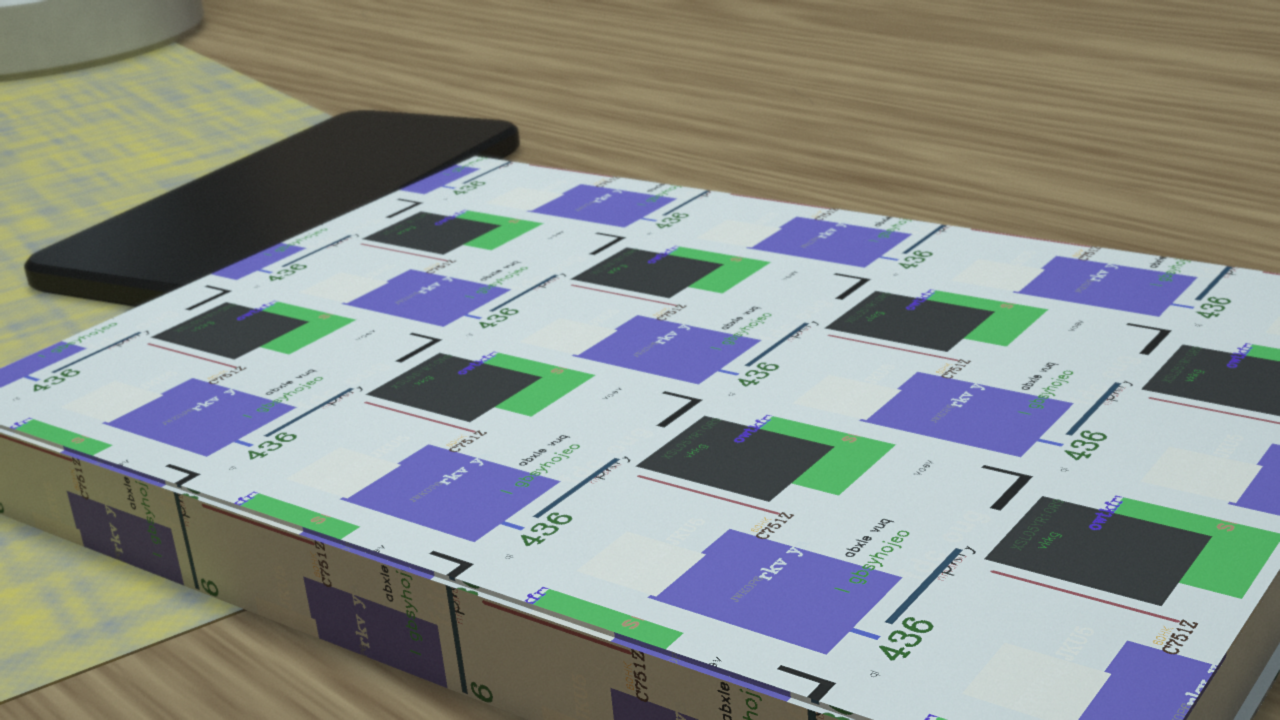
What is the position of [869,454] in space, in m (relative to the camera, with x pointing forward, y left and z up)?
(0.280, -0.039, -0.016)

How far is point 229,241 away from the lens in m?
0.449

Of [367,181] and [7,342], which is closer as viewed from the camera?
[7,342]

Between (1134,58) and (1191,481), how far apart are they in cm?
34.3

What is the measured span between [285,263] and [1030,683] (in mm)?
228

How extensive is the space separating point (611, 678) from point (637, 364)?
0.093 meters

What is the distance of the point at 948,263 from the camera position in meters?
0.355

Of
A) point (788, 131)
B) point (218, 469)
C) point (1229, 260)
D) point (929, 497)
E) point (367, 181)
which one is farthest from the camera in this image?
point (788, 131)

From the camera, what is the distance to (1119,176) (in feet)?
1.517

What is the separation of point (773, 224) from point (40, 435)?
16.8 centimetres

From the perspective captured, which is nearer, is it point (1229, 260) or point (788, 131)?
point (1229, 260)

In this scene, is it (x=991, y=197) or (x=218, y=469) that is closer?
(x=218, y=469)

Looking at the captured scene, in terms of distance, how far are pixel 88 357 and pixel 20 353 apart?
7.3 centimetres

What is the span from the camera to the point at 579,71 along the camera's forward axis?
24.38 inches

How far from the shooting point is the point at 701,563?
252 mm

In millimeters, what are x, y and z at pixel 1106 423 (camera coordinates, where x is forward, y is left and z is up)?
(283, -80, -11)

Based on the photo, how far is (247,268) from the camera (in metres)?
0.389

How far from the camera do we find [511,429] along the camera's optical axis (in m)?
0.300

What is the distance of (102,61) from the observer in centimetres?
69.1

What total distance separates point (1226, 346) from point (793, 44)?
13.68 inches

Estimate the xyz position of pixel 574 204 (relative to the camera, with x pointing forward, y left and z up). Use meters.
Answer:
(0.411, 0.016, 0.039)

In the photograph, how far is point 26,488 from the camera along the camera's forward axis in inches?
12.68

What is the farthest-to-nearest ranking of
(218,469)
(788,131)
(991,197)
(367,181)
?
(788,131) → (367,181) → (991,197) → (218,469)
